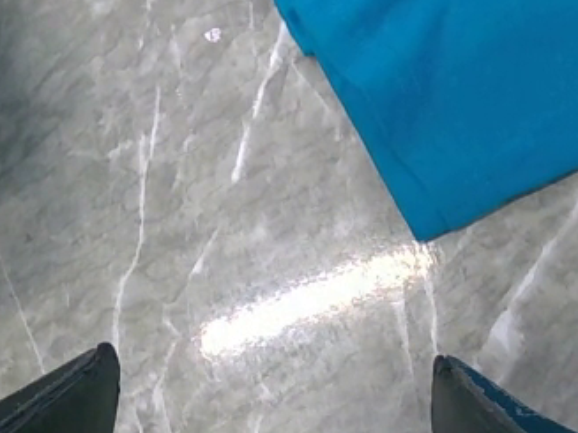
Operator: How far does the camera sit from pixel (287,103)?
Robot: About 304 mm from the camera.
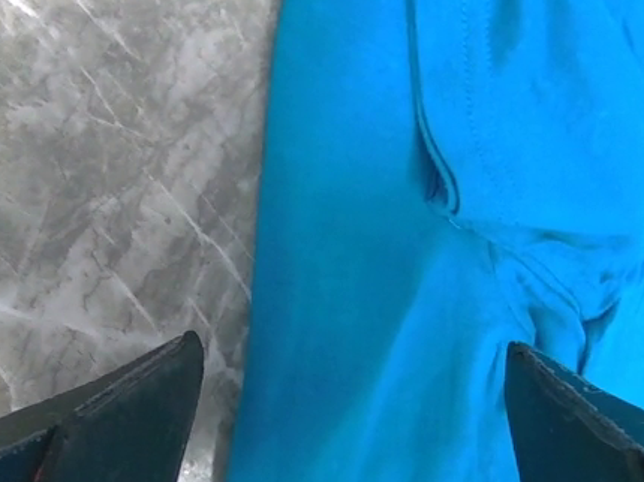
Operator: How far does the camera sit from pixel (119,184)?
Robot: About 145 mm from the camera.
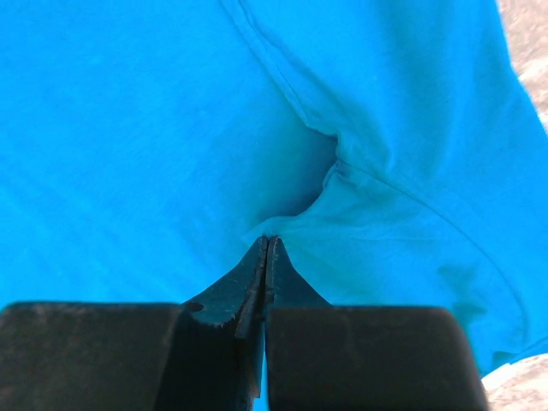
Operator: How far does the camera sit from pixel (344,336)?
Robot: About 32 mm from the camera.
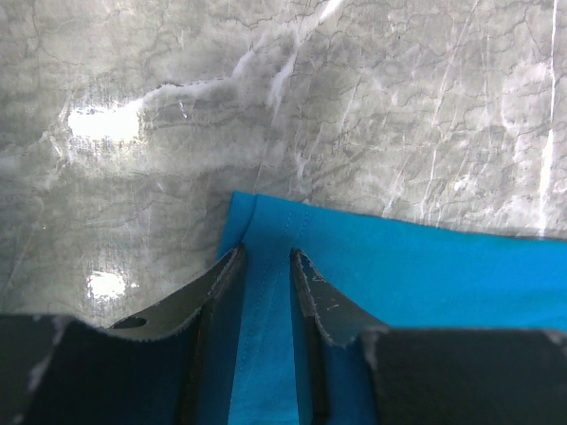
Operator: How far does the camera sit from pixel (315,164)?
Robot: About 154 mm from the camera.
